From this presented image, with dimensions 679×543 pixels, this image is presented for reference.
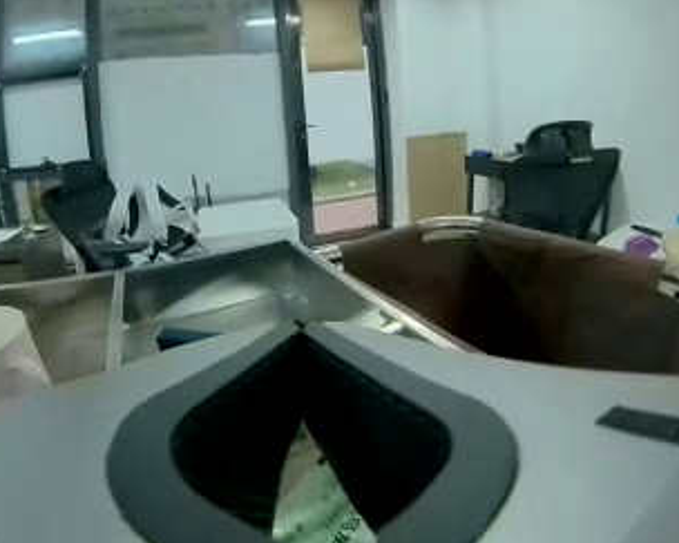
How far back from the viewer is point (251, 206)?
255.9 centimetres

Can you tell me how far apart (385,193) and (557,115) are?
1755 mm

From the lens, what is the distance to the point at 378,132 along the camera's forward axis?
10.139 ft

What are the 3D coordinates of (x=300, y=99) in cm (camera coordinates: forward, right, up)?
(266.1, -33.2, 148.1)

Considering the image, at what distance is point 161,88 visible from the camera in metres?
2.232

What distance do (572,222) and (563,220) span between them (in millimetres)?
48

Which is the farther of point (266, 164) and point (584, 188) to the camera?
point (266, 164)

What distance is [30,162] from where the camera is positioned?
79.45 inches

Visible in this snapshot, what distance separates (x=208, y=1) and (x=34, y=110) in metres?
1.757

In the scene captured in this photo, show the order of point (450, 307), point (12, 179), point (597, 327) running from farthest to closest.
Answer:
point (12, 179) > point (450, 307) > point (597, 327)

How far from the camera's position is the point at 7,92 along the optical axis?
171.5 cm

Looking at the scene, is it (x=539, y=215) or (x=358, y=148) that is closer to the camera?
(x=539, y=215)

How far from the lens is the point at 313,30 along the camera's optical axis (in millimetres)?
2472

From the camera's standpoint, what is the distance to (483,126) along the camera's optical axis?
3.017 m

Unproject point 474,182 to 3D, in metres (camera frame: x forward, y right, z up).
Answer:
(3.076, 1.306, 0.794)

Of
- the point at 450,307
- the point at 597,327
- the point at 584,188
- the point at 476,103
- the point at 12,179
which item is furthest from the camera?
the point at 476,103

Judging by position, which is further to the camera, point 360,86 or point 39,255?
point 360,86

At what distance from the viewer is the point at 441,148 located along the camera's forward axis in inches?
120.79

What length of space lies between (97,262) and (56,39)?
2.125 meters

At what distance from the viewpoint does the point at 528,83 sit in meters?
2.543

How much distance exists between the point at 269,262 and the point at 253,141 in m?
2.566

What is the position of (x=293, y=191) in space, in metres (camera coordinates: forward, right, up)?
(2.931, -0.405, 0.700)

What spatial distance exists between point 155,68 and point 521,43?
328.2cm
